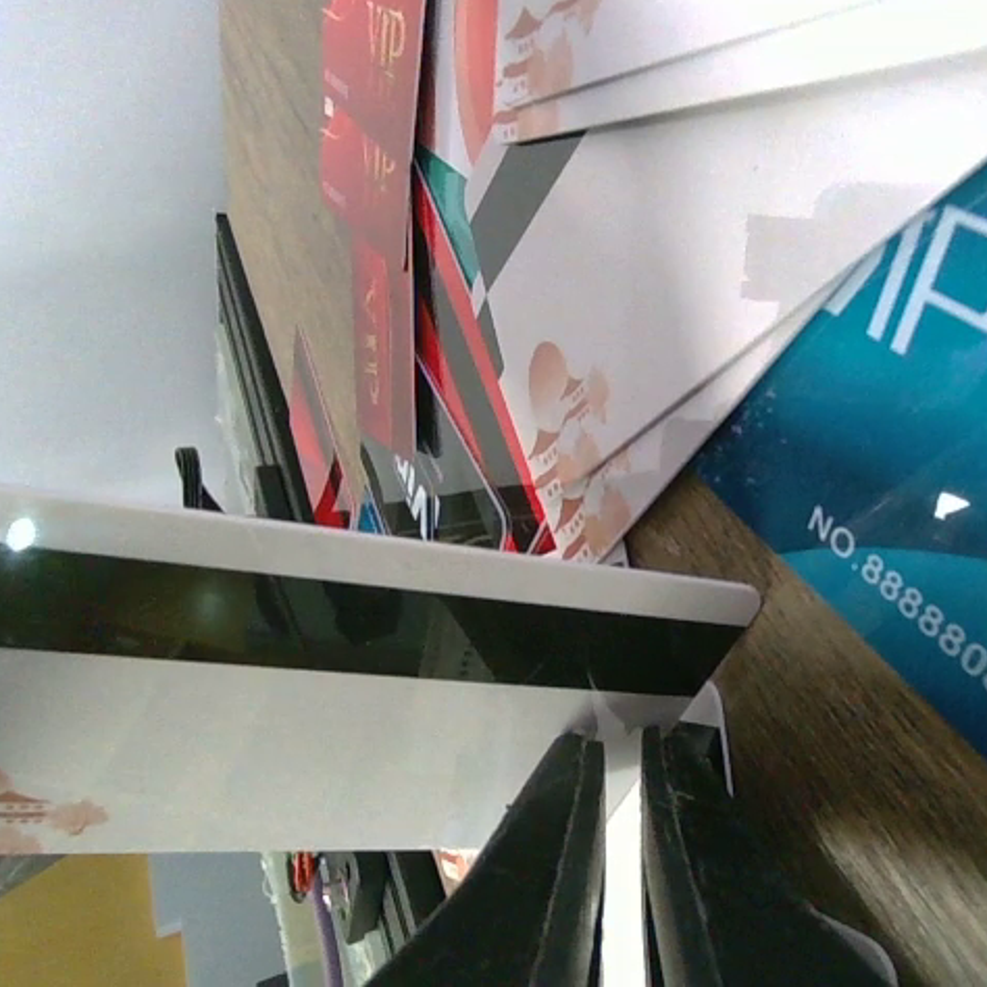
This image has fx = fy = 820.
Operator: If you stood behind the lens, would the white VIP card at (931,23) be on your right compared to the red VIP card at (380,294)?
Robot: yes
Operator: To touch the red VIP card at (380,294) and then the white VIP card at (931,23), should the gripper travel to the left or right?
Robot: right
